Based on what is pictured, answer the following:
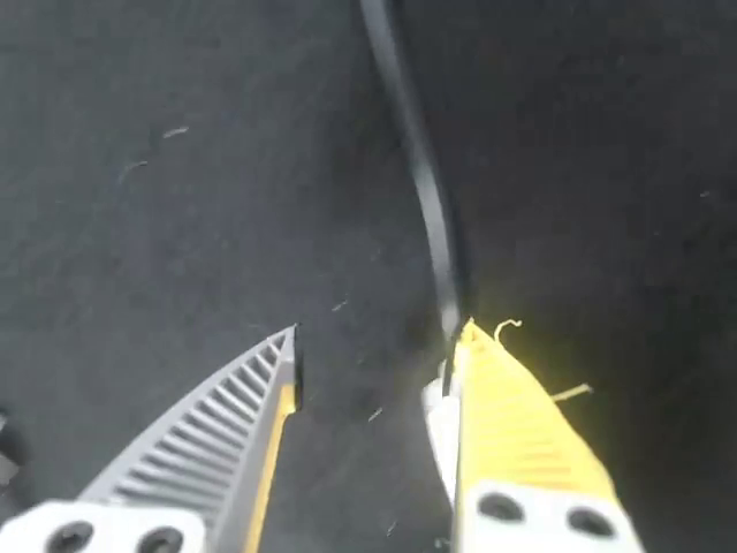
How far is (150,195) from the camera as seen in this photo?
0.156 metres

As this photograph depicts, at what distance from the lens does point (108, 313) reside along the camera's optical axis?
16.4 cm

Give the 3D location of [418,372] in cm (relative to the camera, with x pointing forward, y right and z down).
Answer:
(16.7, 2.0, 3.3)

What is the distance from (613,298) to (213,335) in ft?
0.405

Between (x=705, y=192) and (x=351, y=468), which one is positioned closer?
(x=705, y=192)

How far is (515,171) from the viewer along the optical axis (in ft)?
0.500

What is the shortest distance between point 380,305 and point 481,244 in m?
0.036

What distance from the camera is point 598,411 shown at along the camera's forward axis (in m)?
0.167

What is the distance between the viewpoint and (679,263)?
0.513ft

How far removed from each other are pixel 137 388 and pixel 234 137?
0.086 m

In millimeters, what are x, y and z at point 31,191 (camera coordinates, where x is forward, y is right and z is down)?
(157, -96, -23)

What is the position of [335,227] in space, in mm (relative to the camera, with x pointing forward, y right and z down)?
(157, -6, -12)

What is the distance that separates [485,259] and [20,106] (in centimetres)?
14.3

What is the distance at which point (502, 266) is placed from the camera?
0.519 feet

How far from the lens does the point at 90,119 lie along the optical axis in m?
0.152

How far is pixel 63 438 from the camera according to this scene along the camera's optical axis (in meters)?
0.174

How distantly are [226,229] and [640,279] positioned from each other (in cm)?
12.5

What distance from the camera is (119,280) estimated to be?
0.531 feet

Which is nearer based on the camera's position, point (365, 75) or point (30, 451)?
point (365, 75)

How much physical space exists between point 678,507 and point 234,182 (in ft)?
0.585
